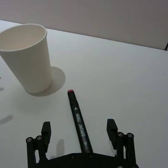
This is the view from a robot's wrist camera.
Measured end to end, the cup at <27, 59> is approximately 13 cm.
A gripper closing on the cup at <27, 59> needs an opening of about 8 cm.
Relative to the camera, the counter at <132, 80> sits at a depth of 30 cm.
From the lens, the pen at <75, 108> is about 25 cm away.
